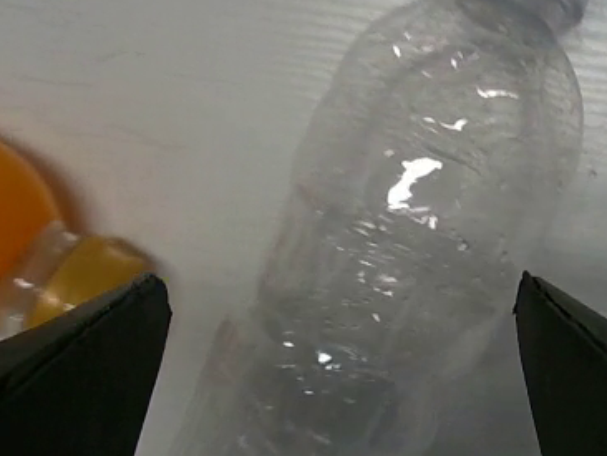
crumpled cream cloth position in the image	not in the image
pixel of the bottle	(x=410, y=277)
